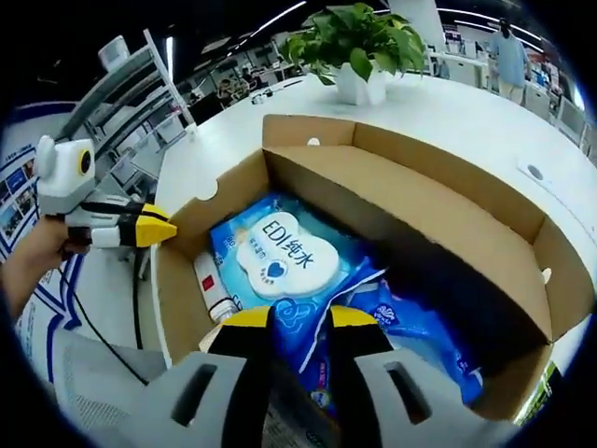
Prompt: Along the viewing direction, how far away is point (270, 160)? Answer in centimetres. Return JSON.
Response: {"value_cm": 20.1}

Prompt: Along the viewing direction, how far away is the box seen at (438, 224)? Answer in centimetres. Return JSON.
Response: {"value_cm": 9.4}

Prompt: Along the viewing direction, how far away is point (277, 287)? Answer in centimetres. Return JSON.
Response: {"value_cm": 14.1}

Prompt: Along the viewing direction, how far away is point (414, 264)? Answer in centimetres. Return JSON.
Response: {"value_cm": 9.9}

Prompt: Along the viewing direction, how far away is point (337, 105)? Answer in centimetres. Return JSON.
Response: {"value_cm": 49.1}

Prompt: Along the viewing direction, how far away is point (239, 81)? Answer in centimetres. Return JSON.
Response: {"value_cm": 453.4}

